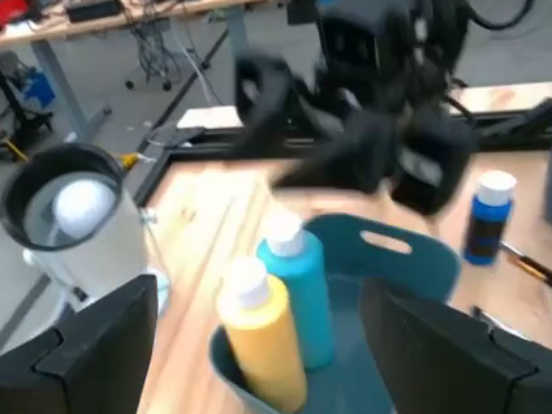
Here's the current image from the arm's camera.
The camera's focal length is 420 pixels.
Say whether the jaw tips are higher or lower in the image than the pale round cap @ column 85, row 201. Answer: Lower
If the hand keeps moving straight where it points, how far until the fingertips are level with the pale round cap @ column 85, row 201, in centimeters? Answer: 25.8 cm
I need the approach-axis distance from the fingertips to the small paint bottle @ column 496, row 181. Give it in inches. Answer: 10.8 in
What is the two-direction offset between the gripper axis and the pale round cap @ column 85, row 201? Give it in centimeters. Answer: 13.3 cm left; 5.2 cm down
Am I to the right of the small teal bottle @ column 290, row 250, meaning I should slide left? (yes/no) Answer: No
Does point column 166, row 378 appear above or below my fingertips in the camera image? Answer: Below
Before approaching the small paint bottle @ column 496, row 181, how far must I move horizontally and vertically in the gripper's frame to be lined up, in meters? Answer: 0.238 m right; 0.038 m down
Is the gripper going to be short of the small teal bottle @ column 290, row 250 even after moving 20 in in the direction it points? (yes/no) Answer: No
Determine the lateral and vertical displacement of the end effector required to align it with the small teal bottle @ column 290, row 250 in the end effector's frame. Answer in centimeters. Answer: 3.7 cm right; 6.5 cm down
